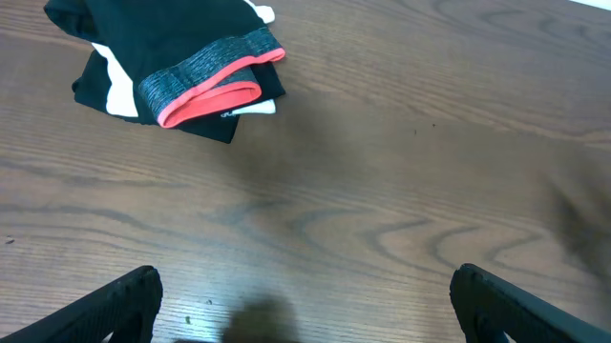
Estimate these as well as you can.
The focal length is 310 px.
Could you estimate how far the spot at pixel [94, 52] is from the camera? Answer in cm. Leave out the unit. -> 44.0
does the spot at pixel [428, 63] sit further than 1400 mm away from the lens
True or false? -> False
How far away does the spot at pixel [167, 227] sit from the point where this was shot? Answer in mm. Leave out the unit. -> 413
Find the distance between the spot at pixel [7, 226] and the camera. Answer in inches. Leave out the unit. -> 15.1
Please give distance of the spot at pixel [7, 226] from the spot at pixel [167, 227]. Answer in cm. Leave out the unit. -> 19.0
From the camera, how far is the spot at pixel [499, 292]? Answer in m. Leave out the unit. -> 0.074
